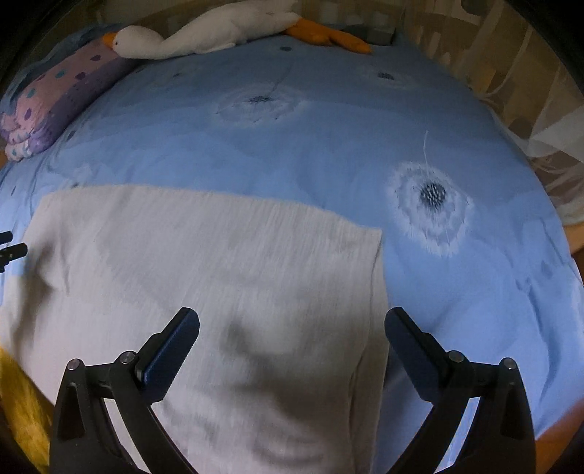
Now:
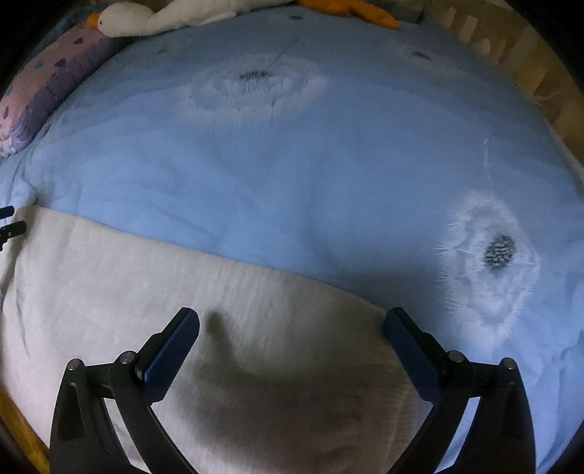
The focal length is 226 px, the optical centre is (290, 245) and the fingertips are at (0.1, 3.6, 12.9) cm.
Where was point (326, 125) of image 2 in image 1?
[310, 129]
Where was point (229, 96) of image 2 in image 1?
[246, 113]
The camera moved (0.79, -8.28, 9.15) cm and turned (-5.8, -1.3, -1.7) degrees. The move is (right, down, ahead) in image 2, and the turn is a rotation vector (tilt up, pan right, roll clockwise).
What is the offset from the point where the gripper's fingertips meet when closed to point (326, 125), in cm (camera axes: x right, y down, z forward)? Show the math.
Match in image 1: (310, 129)
Lens distortion: too large to triangulate
Estimated depth ≈ 17.2 cm
Right of the camera ≈ 3.1 cm
Down from the camera ≈ -10.3 cm
Offset = (right, down, depth) − fingertips = (3.1, -10.3, 17.2) − (0.1, 3.6, 12.9) = (3.0, -13.9, 4.3) cm
Would closing now pinch that exact spot? no
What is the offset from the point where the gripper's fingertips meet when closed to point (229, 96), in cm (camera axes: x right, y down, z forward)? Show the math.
Match in image 1: (246, 113)
Lens distortion: too large to triangulate
Estimated depth ≈ 19.7 cm
Right of the camera ≈ -6.5 cm
Down from the camera ≈ -16.0 cm
Offset = (right, down, depth) − fingertips = (-6.5, -16.0, 19.7) − (0.1, 3.6, 12.9) = (-6.6, -19.6, 6.8) cm
Would closing now pinch that exact spot? no
